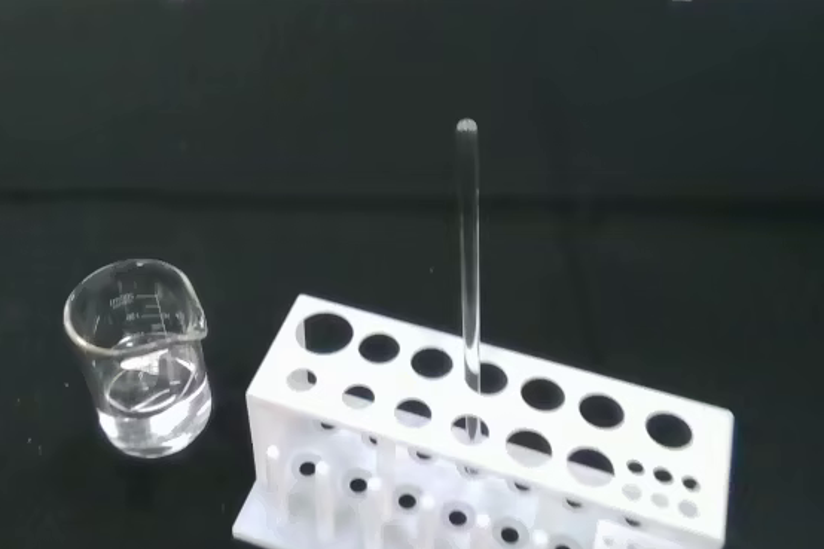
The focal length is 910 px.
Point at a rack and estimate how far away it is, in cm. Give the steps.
Location: (484, 461)
Edge pixels: (250, 416), (721, 543)
Apparent span = √((721 - 250)² + (543 - 416)²) = 488 px
Actual span ≈ 22.5 cm
Depth = focal length × actual span / apparent span = 910 × 22.5 / 488 = 42.0 cm
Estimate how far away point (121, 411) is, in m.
0.494
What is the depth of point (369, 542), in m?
0.468
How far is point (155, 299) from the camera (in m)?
0.521
